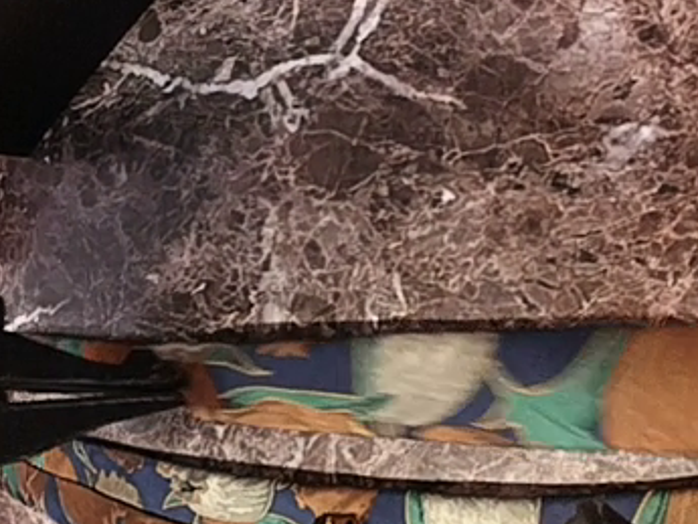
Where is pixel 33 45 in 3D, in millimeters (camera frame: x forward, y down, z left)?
(277, -96, 141)

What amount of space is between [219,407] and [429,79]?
136 millimetres

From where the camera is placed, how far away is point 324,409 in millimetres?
218

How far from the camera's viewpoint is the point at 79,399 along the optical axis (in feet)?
0.752

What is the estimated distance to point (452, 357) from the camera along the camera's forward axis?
19.3cm

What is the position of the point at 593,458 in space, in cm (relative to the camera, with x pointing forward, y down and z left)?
(17.0, 5.2, -6.5)

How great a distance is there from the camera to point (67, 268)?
1.059 feet

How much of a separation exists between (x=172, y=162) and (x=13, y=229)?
14.9 cm

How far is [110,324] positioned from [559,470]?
20.7 centimetres

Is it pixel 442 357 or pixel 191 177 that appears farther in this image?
pixel 191 177

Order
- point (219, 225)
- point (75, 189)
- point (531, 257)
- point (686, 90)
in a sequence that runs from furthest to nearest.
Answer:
point (75, 189) > point (219, 225) > point (531, 257) > point (686, 90)

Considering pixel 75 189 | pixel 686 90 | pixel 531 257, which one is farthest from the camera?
pixel 75 189

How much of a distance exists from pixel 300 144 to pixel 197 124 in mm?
56

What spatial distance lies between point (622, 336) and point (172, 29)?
8.54 inches

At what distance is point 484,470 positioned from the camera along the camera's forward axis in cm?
18.9

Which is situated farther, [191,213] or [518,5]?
[191,213]

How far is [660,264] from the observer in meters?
0.161

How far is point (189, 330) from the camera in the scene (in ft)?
0.871

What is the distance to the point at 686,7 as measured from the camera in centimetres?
15.5

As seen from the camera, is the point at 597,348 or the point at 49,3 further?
the point at 49,3

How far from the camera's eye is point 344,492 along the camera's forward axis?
0.212 meters

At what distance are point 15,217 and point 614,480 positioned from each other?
33.4 centimetres

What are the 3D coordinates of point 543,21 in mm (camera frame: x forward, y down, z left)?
(180, -65, -55)
